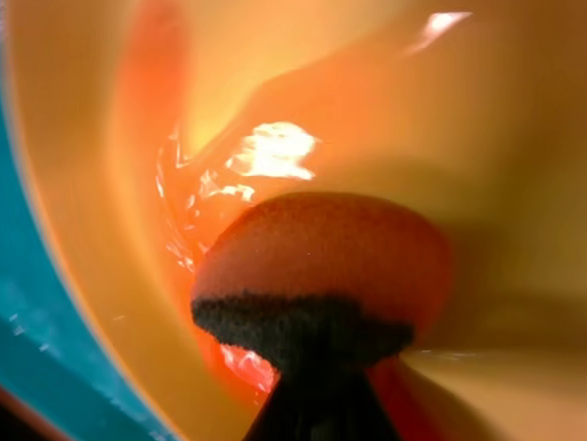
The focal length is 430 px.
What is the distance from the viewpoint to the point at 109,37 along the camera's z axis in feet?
0.328

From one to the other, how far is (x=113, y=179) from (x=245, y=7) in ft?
0.190

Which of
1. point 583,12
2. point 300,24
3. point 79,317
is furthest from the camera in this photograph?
point 79,317

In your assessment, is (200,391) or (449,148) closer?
(449,148)

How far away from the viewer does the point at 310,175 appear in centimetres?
9.4

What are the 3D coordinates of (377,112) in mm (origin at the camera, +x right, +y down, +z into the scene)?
(17, -21, 83)

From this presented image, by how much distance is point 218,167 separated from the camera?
0.104 meters

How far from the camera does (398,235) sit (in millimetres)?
88

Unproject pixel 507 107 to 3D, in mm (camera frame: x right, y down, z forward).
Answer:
(38, -20, 74)

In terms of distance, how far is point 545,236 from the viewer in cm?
8.1

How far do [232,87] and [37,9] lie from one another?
5.0 cm

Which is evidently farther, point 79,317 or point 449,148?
point 79,317

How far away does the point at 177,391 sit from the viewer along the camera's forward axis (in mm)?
136

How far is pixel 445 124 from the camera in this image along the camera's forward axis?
7.9 centimetres

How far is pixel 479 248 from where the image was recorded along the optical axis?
8.7cm

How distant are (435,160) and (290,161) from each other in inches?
1.22

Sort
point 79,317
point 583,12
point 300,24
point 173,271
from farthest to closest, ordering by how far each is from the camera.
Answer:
point 79,317
point 173,271
point 300,24
point 583,12

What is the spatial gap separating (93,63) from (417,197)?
0.264 ft

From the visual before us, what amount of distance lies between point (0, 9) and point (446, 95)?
11.2cm

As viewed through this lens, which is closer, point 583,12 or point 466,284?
point 583,12

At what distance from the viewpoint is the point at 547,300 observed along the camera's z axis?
85 millimetres

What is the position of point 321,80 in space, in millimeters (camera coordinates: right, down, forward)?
(6, -28, 85)

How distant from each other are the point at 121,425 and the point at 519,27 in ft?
0.625
